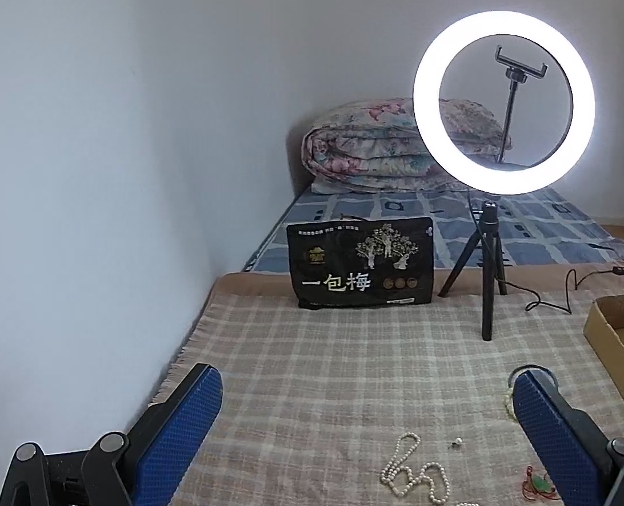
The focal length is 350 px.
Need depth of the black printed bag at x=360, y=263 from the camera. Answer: The black printed bag at x=360, y=263 sits about 572 mm away.
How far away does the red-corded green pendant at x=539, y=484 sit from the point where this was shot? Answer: Its depth is about 244 mm.
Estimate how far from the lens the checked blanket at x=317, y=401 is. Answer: Depth: 417 mm.
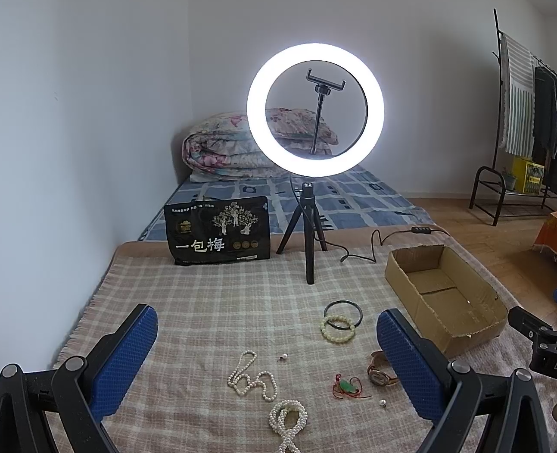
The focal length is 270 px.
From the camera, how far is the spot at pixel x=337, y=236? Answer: 723 mm or so.
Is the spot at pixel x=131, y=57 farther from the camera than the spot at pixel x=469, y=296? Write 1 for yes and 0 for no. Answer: 1
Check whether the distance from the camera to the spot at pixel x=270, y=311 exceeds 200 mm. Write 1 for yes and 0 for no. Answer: 1
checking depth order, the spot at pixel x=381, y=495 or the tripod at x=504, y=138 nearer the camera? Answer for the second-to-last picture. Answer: The spot at pixel x=381, y=495, I think.
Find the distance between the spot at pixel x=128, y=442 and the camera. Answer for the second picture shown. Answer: Depth: 217 mm.
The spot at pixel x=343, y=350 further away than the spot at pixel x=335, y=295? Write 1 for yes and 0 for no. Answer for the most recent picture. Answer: 0
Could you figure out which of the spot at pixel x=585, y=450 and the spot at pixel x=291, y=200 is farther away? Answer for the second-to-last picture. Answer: the spot at pixel x=291, y=200
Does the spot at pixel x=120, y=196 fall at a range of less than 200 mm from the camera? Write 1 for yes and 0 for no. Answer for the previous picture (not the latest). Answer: 0
